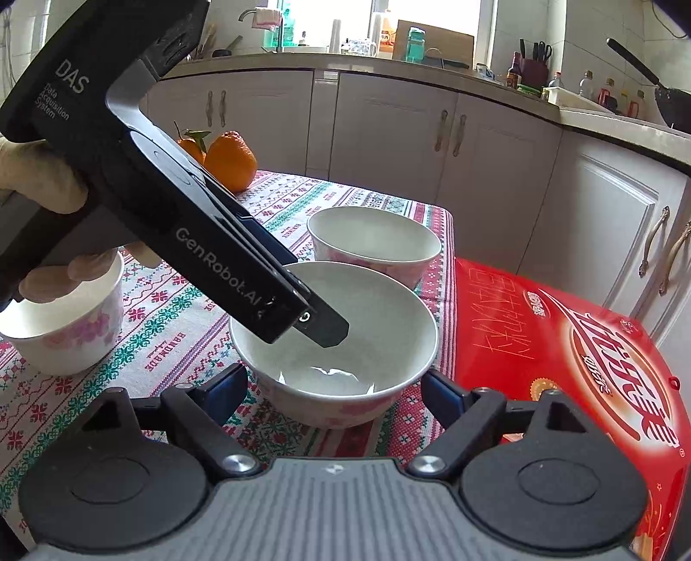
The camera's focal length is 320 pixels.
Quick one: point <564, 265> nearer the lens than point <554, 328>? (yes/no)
no
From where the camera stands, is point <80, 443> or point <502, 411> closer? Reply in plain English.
Point <80, 443> is the nearer one.
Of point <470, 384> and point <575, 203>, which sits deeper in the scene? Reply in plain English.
Point <575, 203>, it's more distant.
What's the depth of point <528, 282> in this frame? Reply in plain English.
Roughly 35.1 cm from the viewpoint.
